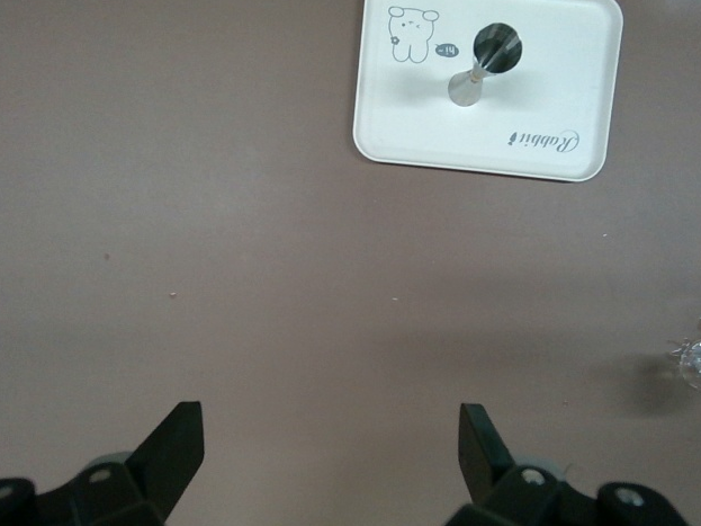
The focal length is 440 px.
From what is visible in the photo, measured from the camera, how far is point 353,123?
52.4 centimetres

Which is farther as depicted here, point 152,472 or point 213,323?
point 213,323

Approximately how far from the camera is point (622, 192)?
1.756 ft

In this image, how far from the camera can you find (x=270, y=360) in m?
0.546

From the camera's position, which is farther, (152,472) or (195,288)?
(195,288)

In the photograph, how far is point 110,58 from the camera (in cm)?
51.4

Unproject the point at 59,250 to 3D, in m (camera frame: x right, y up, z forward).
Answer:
(-0.354, 0.015, 0.532)

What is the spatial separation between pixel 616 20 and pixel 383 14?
0.279 m

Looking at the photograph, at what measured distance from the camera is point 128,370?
0.545 meters

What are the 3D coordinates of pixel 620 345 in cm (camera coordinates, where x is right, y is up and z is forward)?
(34.8, -10.6, 55.1)

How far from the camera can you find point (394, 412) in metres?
0.554

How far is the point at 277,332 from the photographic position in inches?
21.40

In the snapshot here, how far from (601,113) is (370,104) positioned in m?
0.282

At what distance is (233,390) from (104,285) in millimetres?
204

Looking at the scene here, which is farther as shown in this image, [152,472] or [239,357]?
[239,357]

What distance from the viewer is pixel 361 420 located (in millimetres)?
554

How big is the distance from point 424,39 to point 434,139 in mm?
117

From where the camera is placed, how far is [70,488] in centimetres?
10.3

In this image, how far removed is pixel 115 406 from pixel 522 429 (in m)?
0.520

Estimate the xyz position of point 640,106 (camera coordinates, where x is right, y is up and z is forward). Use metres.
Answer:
(0.357, 0.193, 0.527)

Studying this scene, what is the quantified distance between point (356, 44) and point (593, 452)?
1.964 ft
